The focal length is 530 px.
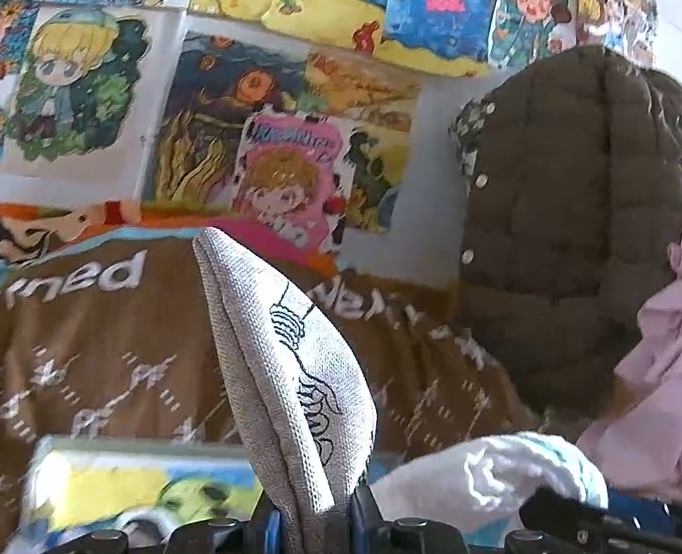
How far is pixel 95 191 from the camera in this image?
3.174ft

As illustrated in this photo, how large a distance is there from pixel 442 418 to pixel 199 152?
0.721 metres

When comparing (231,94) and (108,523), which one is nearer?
(108,523)

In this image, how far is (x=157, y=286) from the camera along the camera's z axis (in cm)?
60.0

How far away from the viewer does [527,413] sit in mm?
774

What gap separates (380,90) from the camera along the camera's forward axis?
1124mm

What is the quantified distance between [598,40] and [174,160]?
1.154 meters

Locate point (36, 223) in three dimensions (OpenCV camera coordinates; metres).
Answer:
(-0.529, -0.115, 0.826)

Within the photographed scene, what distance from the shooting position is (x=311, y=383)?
0.508ft

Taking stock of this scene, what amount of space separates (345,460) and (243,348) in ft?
0.142

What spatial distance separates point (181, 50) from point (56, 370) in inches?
30.04

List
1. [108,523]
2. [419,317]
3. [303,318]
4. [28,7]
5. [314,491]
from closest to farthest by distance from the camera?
[314,491] → [303,318] → [108,523] → [419,317] → [28,7]

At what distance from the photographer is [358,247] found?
1.153 metres

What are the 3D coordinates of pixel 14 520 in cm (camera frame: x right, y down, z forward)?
(-23.2, 16.2, 29.3)

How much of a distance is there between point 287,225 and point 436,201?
13.78 inches

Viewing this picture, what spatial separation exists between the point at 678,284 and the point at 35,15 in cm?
123.3

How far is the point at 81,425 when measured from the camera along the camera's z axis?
0.429 m

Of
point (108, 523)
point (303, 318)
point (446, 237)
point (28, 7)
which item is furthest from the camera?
point (446, 237)

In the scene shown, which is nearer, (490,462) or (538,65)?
(490,462)

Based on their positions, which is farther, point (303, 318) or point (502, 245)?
point (502, 245)

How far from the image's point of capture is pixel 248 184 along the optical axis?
3.462 feet

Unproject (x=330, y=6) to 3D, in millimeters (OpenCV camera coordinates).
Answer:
(-17, -600, 1059)

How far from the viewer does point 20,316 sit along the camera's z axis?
50.6 cm
